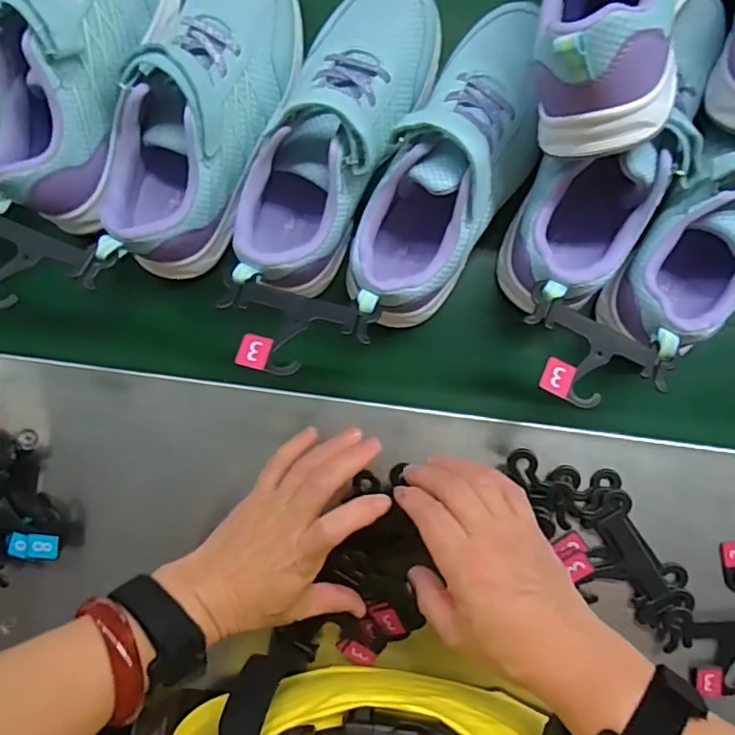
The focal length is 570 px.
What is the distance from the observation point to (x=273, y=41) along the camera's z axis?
42.1 cm

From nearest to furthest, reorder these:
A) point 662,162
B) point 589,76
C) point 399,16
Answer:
point 589,76 → point 662,162 → point 399,16

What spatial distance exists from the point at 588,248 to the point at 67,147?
37.4 cm

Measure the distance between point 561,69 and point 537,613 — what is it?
288mm

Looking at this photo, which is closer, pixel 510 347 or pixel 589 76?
pixel 589 76

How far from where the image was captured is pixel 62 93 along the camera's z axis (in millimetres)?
386

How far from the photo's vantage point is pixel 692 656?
0.410 m

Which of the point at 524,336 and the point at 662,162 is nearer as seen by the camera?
the point at 662,162

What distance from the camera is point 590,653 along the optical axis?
0.276m

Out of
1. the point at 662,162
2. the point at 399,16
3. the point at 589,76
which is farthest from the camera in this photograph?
the point at 399,16

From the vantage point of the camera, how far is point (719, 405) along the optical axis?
1.482 ft

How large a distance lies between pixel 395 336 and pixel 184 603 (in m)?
0.242

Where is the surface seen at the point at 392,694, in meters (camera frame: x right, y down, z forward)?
(0.015, 0.196, 0.330)

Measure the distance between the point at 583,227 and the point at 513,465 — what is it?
18.2 centimetres

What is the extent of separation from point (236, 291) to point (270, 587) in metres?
0.187

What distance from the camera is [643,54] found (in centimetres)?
31.1

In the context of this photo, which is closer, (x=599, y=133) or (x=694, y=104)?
(x=599, y=133)

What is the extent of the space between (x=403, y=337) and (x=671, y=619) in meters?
0.286

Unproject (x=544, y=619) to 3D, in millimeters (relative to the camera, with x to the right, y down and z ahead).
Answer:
(90, 129, 282)

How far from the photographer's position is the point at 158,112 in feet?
1.392

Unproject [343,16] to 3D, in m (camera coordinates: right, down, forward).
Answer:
(-0.016, -0.245, 0.412)

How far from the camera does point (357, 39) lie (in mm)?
404

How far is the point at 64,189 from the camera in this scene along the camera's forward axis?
1.355 ft
